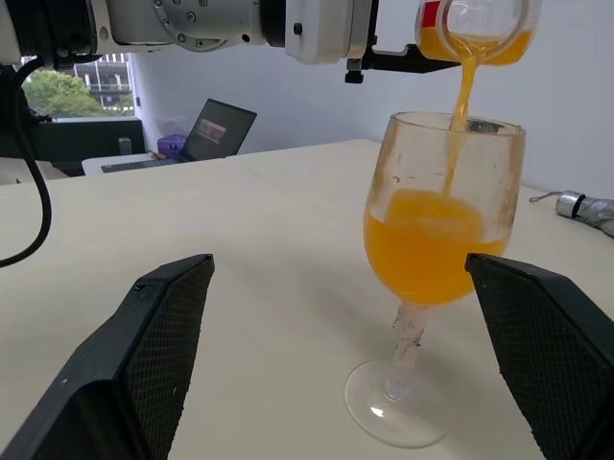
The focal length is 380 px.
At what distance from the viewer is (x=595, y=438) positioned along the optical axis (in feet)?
0.203

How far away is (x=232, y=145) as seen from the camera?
1042 millimetres

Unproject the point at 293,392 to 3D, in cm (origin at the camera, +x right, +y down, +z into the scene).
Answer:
(-0.7, 10.3, 24.1)

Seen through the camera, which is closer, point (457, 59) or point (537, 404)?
point (537, 404)

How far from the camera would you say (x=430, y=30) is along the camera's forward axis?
7.49 inches

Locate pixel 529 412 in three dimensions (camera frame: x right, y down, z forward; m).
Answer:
(0.045, 0.037, 0.075)

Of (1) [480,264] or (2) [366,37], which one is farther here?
(2) [366,37]

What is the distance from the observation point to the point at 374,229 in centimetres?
18.4

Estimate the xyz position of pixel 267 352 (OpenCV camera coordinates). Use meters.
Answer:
(-0.026, 0.087, 0.272)

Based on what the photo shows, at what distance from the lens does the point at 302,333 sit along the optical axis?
11.49 inches

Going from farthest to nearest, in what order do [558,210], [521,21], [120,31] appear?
[558,210], [120,31], [521,21]

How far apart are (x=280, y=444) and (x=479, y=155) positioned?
180mm

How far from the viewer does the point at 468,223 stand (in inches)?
6.34

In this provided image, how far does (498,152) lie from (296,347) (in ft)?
0.625

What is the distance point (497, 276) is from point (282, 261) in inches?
12.23

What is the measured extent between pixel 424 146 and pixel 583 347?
0.362ft

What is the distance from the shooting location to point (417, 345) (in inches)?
8.70

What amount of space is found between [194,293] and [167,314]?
0.050 ft

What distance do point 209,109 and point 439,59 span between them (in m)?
1.140

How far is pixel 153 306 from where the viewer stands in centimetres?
6.9

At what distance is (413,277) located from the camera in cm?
17.6

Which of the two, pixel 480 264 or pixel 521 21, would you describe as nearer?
pixel 480 264

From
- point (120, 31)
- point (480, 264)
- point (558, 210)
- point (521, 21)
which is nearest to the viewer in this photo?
point (480, 264)
